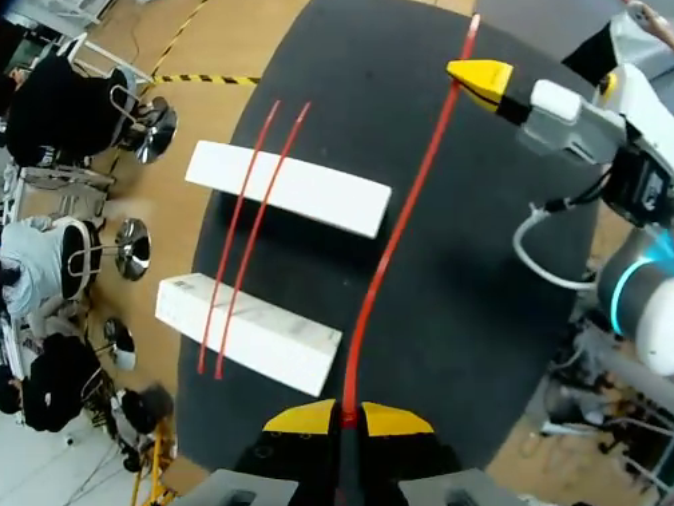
- From the camera, how far is pixel (250, 113), in centimetres? Roughly is fine.
- 46 cm
- What's the range from the camera to pixel (306, 260), in centimetres? Roughly is fine.
- 45 cm
- Determine whether pixel (475, 186) is positioned at a distance of less than 60 cm from the camera. Return a boolean.
- true
- how far away is pixel (400, 263) from the camera in this shot
[centimetres] Roughly is fine.
- 43 cm
- Which is more close to camera, pixel (244, 50) or pixel (498, 78)?
- pixel (498, 78)
